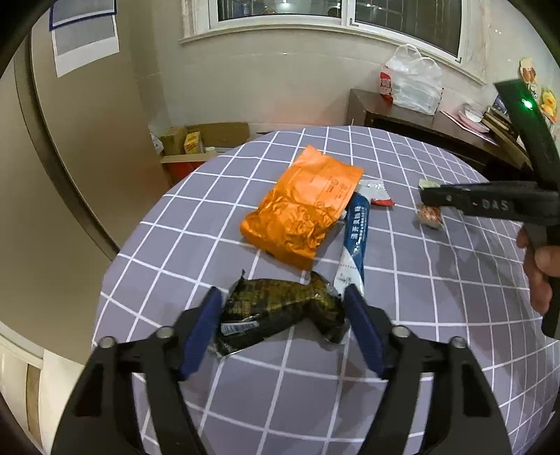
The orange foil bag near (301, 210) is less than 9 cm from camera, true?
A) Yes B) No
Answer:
B)
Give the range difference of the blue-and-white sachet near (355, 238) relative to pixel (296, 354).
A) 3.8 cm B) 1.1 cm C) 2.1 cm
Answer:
A)
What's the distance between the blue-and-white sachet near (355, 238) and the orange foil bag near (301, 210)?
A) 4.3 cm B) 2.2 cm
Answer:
A)
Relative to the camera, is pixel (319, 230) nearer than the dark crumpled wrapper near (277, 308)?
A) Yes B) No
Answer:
B)
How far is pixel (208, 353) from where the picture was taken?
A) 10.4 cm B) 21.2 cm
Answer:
A)
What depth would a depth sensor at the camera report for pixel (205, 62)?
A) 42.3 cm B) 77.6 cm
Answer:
B)
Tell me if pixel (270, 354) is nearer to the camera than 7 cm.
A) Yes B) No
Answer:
B)
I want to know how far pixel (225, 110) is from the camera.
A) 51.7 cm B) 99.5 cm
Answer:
B)
